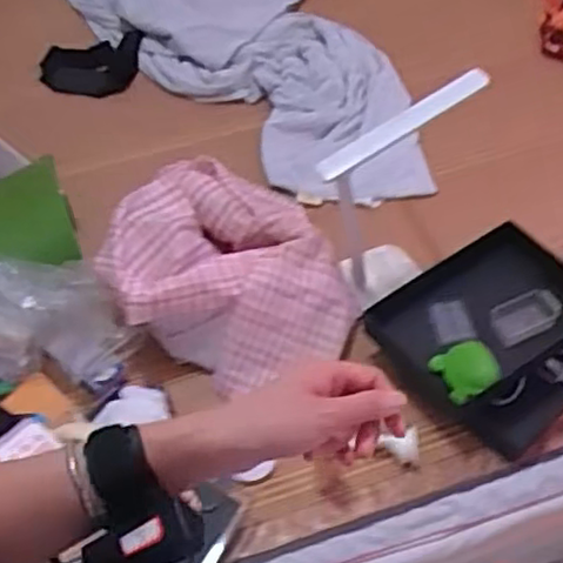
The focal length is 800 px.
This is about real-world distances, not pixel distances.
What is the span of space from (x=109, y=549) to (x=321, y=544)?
2.219ft

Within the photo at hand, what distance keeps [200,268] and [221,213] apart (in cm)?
13.8

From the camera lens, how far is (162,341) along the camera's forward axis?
1.271 m

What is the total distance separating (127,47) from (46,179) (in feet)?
2.097

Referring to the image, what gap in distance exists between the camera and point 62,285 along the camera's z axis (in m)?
1.244

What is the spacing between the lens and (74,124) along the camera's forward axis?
5.745ft

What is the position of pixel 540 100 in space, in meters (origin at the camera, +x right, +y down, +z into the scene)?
(0.500, -0.348, 1.571)

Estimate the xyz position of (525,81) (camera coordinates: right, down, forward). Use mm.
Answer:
(484, -394, 1614)

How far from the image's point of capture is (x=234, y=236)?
1310mm

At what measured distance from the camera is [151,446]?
1.553 feet

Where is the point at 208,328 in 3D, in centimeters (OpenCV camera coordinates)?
(-11.3, 7.3, 123.3)

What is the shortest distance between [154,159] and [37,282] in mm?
438

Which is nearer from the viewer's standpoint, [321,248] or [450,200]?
[321,248]

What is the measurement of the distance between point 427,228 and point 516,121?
265mm

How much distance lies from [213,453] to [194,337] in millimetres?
780

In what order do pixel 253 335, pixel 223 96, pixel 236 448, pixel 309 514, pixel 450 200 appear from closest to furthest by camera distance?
pixel 236 448, pixel 309 514, pixel 253 335, pixel 450 200, pixel 223 96

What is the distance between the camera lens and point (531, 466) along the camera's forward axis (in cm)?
113.1

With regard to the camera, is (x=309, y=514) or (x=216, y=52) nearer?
(x=309, y=514)

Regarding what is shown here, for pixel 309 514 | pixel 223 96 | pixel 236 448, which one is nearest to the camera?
pixel 236 448

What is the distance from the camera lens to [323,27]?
1.741 metres

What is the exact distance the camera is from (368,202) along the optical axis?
1472 millimetres

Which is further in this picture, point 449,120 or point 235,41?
point 235,41

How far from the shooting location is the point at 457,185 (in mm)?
1512
